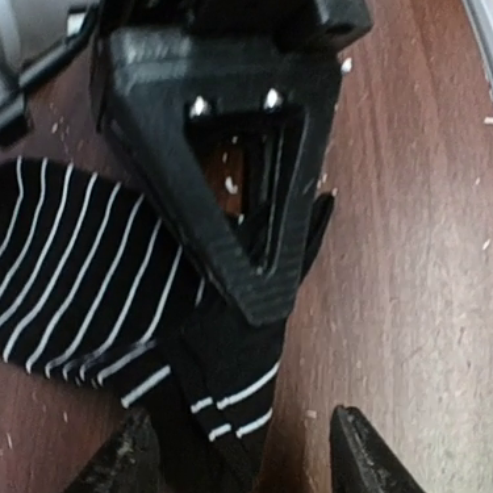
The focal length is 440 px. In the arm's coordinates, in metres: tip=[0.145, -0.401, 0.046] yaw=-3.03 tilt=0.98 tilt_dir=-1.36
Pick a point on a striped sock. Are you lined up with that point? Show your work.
Striped sock: pixel (66, 275)
Spot straight below the gripper: (256, 429)
Gap right in the picture ≈ -0.071 m
Gap up in the picture ≈ 0.053 m
Picture right, in the arm's axes = (cos(yaw), sin(yaw)) = (cos(-3.03), sin(-3.03)) = (-0.994, -0.111)
Picture up, in the arm's axes = (-sin(yaw), cos(yaw)) = (0.111, -0.994)
Move = gap right · picture right + gap up · picture up = -0.071 · (-0.994, -0.111) + 0.053 · (0.111, -0.994) = (0.076, -0.045) m
Target = tip + move = (0.145, -0.401) + (0.076, -0.045) = (0.221, -0.446) m
Length of the move = √(0.076² + (-0.045)²) = 0.088 m
Lined up (within 0.02 m)? 0.088 ≥ 0.02, so no
